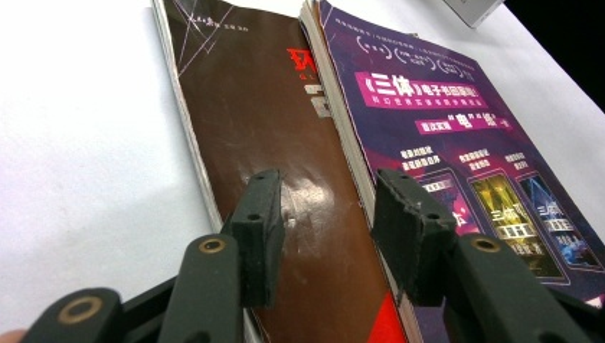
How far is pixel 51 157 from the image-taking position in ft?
0.338

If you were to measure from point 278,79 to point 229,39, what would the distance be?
32 mm

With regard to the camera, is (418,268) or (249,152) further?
(249,152)

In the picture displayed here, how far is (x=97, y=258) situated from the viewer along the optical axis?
0.095 meters

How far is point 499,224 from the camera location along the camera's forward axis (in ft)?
0.557

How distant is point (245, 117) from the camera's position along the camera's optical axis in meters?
0.140

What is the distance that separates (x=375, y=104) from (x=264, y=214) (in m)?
0.122

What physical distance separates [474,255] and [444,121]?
5.97 inches

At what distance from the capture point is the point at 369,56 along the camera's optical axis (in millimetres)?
196

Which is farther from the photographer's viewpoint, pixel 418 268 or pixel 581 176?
pixel 581 176

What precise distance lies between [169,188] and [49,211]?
35 mm

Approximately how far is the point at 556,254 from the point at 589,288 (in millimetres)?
24

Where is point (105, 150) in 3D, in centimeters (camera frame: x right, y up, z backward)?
(-7.0, 0.7, -11.2)

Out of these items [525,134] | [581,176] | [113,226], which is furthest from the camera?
[581,176]

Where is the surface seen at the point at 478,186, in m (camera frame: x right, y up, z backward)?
(0.102, -0.009, -0.179)

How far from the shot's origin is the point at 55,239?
9.3 centimetres

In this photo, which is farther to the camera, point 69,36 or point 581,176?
point 581,176

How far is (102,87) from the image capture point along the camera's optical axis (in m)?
0.123

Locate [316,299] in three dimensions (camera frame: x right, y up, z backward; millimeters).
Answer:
(5, -46, -113)

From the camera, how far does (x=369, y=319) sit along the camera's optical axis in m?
0.118

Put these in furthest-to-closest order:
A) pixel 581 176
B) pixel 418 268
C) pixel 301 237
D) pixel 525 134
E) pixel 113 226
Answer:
1. pixel 581 176
2. pixel 525 134
3. pixel 301 237
4. pixel 113 226
5. pixel 418 268

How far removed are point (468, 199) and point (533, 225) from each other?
0.051m

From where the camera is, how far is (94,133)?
0.370ft
